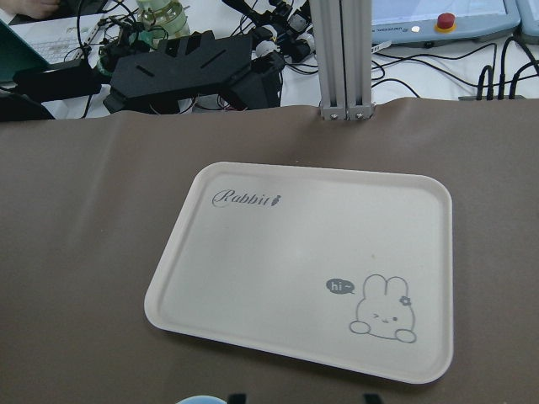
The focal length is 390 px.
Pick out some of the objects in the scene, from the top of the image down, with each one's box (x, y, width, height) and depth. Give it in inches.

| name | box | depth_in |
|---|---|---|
| aluminum profile post | [310, 0, 37, 120] | 16.0 |
| clear plastic bottle | [136, 0, 54, 45] | 32.6 |
| aluminum profile post | [341, 0, 33, 120] | 15.8 |
| red emergency stop button | [435, 13, 21, 21] | 27.2 |
| white rectangular tray | [145, 162, 308, 221] | 16.0 |

